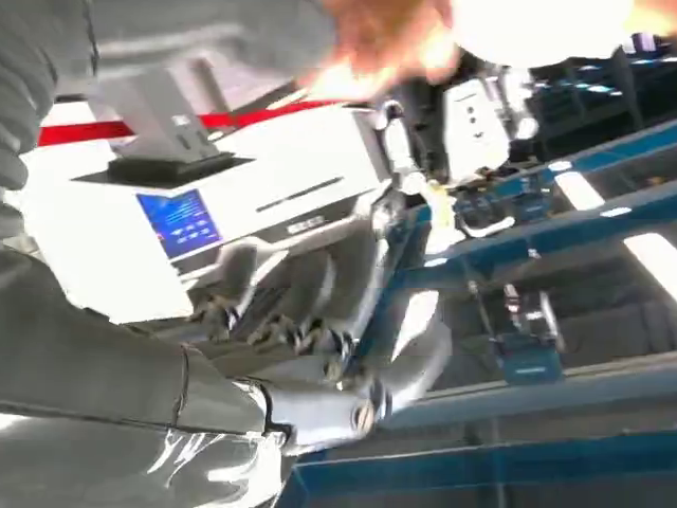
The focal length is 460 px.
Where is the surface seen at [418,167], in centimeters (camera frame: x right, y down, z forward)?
(32.4, -35.1, 187.1)

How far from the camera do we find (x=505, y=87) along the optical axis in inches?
73.03

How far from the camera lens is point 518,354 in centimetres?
198.4

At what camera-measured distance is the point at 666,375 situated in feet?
6.154

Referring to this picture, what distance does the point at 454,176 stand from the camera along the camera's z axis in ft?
5.796

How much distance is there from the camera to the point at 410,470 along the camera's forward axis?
213.9 centimetres

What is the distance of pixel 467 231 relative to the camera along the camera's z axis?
1912 mm

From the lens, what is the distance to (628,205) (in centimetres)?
325.0

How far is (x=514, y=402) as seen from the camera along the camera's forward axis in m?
2.146

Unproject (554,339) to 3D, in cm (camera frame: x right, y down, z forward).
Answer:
(90.4, 35.6, 191.5)

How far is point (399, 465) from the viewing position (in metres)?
2.153
